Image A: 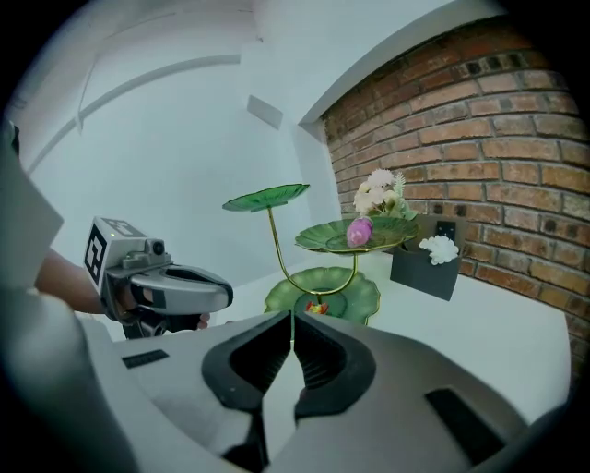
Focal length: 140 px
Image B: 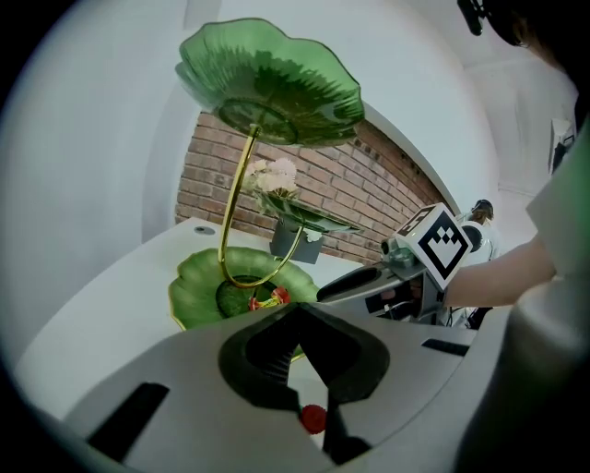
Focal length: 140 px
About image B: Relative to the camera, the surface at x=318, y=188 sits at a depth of 630 millimeters.
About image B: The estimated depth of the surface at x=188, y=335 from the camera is 52 millimeters.
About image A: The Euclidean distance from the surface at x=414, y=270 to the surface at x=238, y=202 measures 388 millimeters.
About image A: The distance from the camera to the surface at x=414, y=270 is 265 millimeters.
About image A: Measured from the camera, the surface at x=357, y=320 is 218 millimeters away.
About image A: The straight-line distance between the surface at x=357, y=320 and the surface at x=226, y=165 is 842 millimeters.
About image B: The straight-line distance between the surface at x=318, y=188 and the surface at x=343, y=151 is 225 millimeters.
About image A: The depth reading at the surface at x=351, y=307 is 265 millimeters.
